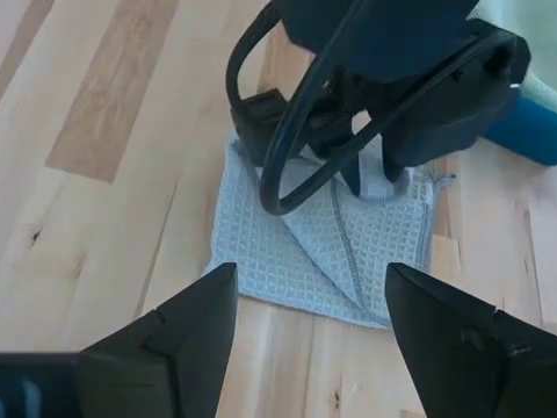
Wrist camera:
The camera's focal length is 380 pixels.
range to point <327, 344>: 28 centimetres.
distance camera to the towel located at <298, 250>: 29 centimetres.
closer to viewer point <508, 178> vs point <462, 271>: Point <462, 271>.
point <478, 36> z distance from camera: 18 centimetres.
sensor-to-point <393, 238> distance: 31 centimetres.
